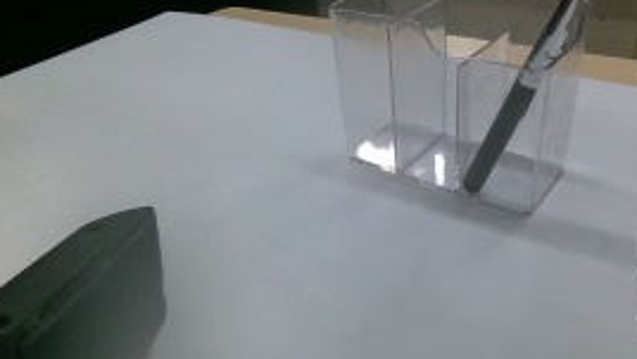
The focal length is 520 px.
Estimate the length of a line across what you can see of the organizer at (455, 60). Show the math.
True size ≈ 13.1 cm
Opposite edges: (337, 75), (570, 110)
Apparent size = √((570 − 337)² + (110 − 75)²) = 236 px
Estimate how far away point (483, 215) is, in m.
0.285
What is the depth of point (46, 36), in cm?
87.7
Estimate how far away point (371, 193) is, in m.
0.311
